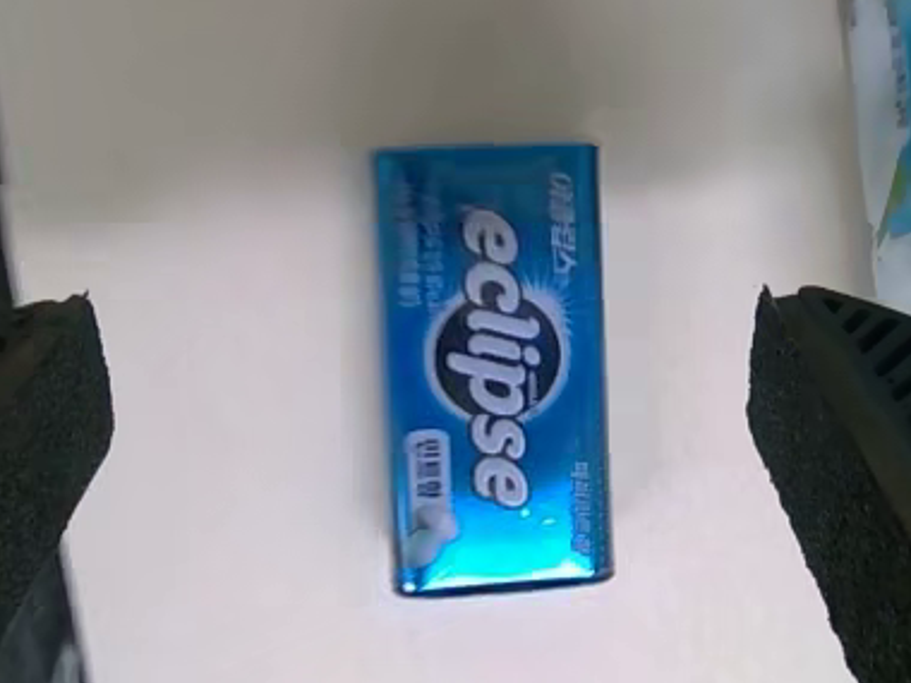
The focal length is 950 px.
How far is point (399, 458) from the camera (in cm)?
16.2
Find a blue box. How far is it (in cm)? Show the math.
Pixel: (485, 226)
Edges: (484, 146), (504, 589)
Size in the image = sqrt((504 - 484)**2 + (589 - 146)**2) = 443 px
Actual size ~ 7.7 cm
Depth = focal length * actual size / size in the image = 950 * 7.7 / 443 = 16.5 cm
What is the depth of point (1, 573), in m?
0.089
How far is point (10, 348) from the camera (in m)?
0.100
